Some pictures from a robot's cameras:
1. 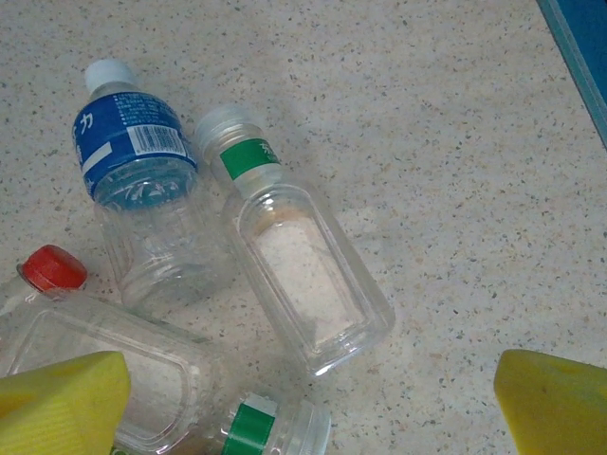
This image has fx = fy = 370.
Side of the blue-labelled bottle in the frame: left.
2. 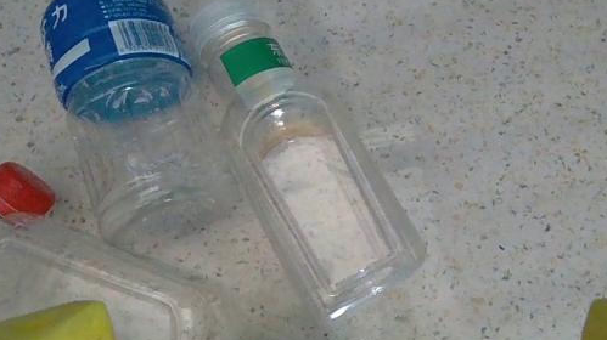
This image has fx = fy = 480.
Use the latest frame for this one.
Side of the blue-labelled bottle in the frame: left.
